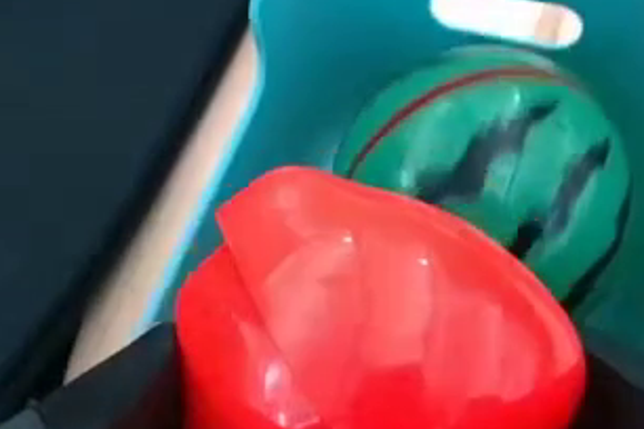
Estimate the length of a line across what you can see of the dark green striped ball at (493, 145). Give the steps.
Actual span ≈ 5.3 cm
Edges: (387, 85), (623, 219)
Apparent span = sqrt((623 - 387)^2 + (219 - 85)^2) = 271 px
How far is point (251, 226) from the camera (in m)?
0.09
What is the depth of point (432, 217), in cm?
8.6
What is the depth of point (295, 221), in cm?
8.5
